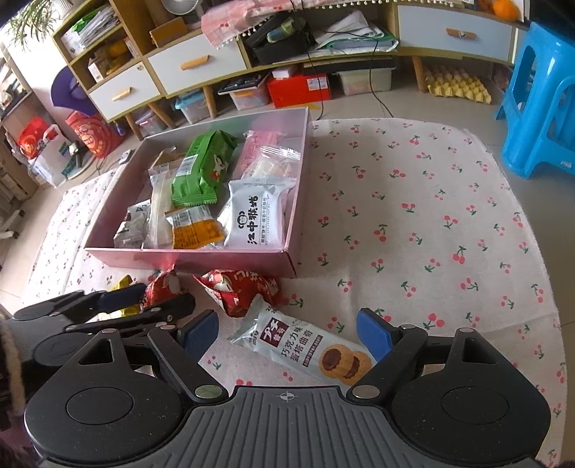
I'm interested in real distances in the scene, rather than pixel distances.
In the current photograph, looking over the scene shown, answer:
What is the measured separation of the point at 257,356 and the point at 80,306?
0.493 ft

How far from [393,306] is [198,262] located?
0.167 meters

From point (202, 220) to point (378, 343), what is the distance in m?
0.204

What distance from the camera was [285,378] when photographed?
0.186m

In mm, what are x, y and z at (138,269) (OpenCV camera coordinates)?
(-170, 24, 270)

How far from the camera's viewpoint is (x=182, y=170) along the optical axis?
0.869 feet

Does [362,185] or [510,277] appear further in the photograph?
[362,185]

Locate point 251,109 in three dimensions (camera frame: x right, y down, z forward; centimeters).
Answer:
(-15.3, -57.3, 99.7)

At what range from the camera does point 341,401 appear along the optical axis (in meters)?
0.054

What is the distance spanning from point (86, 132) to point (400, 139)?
5.066 ft

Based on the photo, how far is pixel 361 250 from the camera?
22.7cm

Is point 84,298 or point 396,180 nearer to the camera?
point 84,298

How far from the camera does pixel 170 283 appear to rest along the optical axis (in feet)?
0.728

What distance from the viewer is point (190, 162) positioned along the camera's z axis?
0.269m

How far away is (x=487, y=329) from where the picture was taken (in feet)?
0.533

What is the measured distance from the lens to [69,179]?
127.0 cm

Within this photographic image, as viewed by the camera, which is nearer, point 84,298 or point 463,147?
point 84,298

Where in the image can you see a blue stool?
[539,100]

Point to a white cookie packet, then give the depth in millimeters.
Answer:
(312, 345), 170 millimeters
